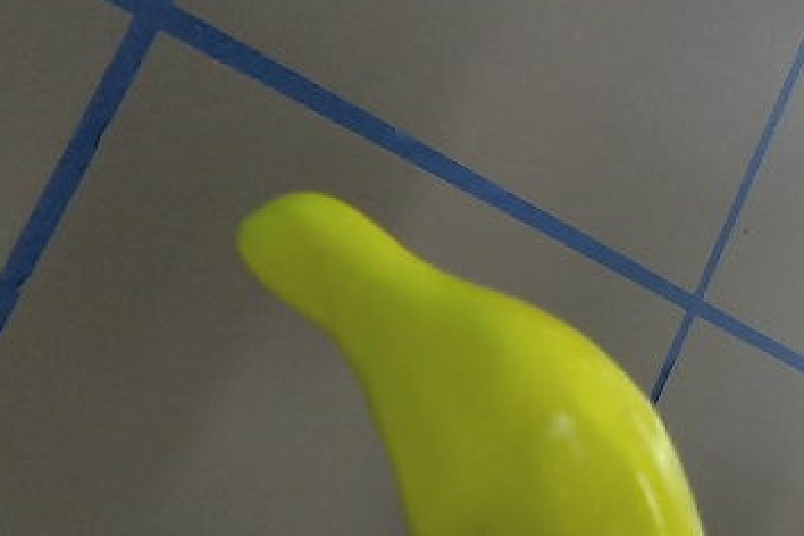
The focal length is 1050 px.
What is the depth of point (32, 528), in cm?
37.5
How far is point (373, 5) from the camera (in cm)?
42.6
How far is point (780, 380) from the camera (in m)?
0.736
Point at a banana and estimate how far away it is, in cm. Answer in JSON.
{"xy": [539, 475], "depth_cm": 10.6}
